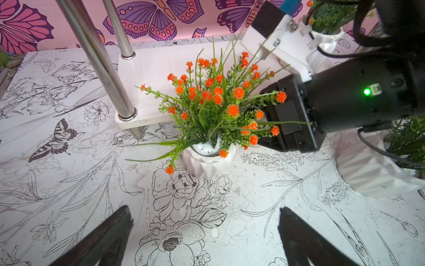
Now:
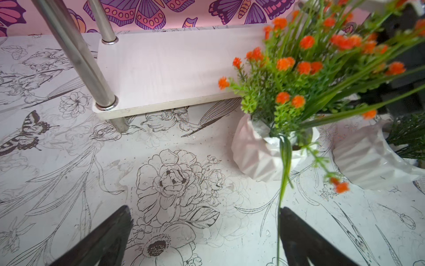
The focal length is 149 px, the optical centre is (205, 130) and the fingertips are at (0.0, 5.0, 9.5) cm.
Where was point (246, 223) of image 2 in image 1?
[250, 225]
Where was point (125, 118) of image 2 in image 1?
[142, 127]
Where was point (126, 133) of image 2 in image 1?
[142, 139]
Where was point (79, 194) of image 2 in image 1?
[103, 194]
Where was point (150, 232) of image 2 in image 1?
[165, 229]
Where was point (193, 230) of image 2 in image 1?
[203, 230]
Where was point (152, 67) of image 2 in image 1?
[165, 80]
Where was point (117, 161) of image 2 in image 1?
[135, 165]
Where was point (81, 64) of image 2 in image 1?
[109, 85]
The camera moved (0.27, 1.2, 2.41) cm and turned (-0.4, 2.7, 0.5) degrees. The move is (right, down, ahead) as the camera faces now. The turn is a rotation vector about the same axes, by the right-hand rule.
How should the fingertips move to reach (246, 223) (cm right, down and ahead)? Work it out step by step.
In image 1: (250, 225)
Lens distortion: small
Without the rotation = (250, 225) rotated by (0.4, -2.7, -0.5) degrees = (243, 222)
Shift in x = 243 − 246 = -3 px, too small to triangulate
Depth by eye ≈ 21.7 cm
Right of the camera ≈ 5.9 cm
Down from the camera ≈ 12.8 cm
From the fingertips = (right, down, depth) − fingertips = (5.9, 12.8, 21.7) − (0.0, 5.0, 9.5) = (5.9, 7.8, 12.2) cm
Is that point where the fingertips would close? no
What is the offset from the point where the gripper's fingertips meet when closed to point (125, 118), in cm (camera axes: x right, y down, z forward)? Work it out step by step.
In image 1: (142, 127)
Lens distortion: small
Without the rotation = (142, 127) rotated by (0.4, -2.7, -0.5) degrees = (134, 126)
Shift in x = 134 − 125 = 9 px, too small to triangulate
Depth by eye ≈ 26.7 cm
Right of the camera ≈ -14.3 cm
Down from the camera ≈ -1.9 cm
From the fingertips = (right, down, depth) − fingertips = (-14.3, -1.9, 26.7) − (0.0, 5.0, 9.5) = (-14.3, -6.9, 17.2) cm
Is that point where the fingertips would close? no
